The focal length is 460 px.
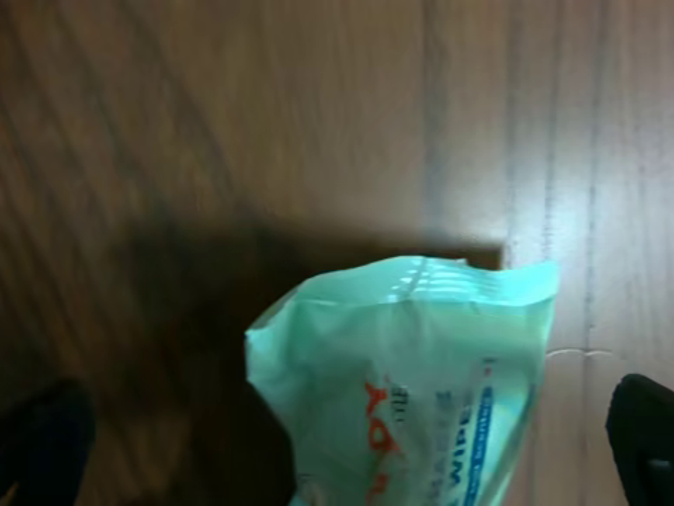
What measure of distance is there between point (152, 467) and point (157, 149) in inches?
3.22

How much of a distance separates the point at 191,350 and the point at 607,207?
0.123 metres

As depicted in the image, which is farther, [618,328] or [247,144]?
[618,328]

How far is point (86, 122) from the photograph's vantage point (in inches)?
4.14

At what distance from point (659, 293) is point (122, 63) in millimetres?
162

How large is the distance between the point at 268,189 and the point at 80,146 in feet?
0.141

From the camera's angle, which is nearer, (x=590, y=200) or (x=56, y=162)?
(x=56, y=162)

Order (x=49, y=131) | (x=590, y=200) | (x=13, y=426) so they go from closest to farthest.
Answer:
(x=13, y=426), (x=49, y=131), (x=590, y=200)

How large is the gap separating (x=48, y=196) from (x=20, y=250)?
14 millimetres

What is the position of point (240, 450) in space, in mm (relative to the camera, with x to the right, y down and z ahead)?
(-26, 53, 125)

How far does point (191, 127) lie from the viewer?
108mm

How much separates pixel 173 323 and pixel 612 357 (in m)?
0.131

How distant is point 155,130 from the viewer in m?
0.107

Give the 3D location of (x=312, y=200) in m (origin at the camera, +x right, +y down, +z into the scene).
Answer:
(-0.006, -0.013, 0.116)

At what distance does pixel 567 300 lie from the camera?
0.132 m

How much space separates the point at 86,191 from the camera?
0.108 m

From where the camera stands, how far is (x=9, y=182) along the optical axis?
105 mm

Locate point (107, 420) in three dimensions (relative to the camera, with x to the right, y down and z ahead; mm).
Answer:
(-58, 43, 118)

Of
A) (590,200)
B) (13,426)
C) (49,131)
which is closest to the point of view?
(13,426)

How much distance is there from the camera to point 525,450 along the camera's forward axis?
13.9 cm

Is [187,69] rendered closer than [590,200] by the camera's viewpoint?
Yes

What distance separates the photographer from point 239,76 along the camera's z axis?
10.8cm

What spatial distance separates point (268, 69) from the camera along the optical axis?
10.9 cm
